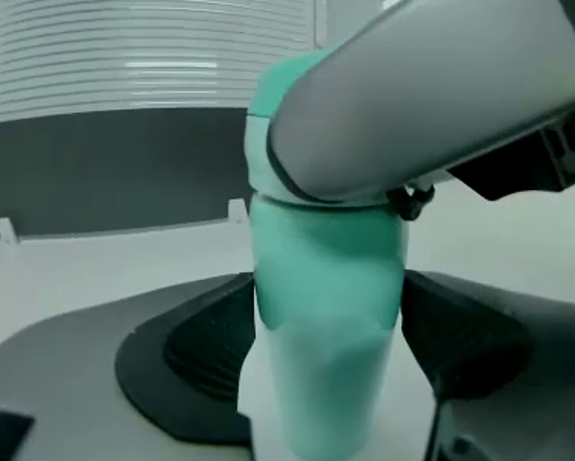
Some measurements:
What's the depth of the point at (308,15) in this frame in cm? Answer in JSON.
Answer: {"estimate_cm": 41.6}
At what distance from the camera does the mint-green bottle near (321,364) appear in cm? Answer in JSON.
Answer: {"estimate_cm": 9.7}
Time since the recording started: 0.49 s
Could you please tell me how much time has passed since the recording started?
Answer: 0.49 s
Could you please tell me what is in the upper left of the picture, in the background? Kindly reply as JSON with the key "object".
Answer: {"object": "white panel with horizontal slats"}
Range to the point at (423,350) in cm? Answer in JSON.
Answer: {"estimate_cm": 7.7}
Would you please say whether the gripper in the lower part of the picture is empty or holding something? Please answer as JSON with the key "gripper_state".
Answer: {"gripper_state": "holding something"}
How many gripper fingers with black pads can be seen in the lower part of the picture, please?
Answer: There are two gripper fingers with black pads.
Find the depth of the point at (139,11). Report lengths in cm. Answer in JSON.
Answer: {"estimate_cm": 31.4}
